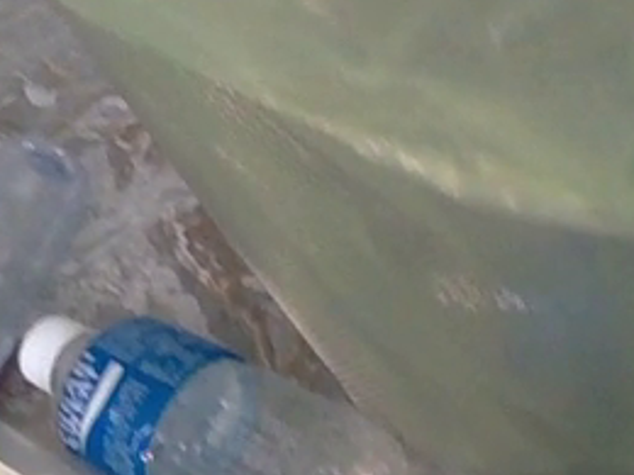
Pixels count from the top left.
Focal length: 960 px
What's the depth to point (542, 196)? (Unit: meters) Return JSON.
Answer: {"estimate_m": 0.158}
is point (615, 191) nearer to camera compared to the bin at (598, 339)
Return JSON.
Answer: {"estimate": true}
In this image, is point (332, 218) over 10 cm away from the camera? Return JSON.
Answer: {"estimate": true}
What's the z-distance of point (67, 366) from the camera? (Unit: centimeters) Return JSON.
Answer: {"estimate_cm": 36.2}
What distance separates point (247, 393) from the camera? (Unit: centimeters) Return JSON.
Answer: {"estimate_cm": 33.3}
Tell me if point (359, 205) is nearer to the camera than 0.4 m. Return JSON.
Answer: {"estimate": true}
